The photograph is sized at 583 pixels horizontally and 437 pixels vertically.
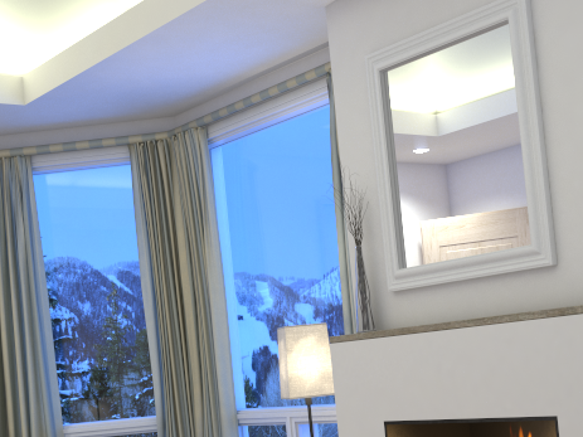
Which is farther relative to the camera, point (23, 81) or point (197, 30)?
point (23, 81)

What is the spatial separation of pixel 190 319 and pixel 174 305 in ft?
0.50

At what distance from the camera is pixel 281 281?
227 inches

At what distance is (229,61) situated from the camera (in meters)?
5.43

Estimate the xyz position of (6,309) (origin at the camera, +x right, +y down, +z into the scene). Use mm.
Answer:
(-1600, 516, 6376)

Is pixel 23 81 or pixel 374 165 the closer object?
pixel 374 165

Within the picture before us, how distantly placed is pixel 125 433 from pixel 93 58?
7.15 ft

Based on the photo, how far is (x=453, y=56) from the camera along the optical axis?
13.5 feet

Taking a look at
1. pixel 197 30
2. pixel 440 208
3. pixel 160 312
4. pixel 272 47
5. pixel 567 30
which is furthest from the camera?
pixel 160 312

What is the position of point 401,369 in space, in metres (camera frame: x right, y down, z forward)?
(0.42, 0.57, 4.19)

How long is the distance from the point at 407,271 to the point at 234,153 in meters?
2.07

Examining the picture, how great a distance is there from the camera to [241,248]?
6062 millimetres

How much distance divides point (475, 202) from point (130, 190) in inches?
117

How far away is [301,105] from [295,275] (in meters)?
0.85

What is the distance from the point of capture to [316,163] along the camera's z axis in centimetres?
553

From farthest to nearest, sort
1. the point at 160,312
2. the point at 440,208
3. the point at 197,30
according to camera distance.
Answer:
the point at 160,312 > the point at 197,30 > the point at 440,208

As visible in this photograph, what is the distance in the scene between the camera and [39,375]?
6.30 m

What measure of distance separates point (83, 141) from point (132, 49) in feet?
4.65

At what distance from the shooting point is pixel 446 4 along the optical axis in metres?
4.16

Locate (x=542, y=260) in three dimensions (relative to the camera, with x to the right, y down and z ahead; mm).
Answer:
(849, 139, 3738)

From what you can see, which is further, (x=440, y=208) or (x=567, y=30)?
(x=440, y=208)

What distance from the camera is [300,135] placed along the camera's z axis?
564 cm

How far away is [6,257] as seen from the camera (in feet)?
21.1
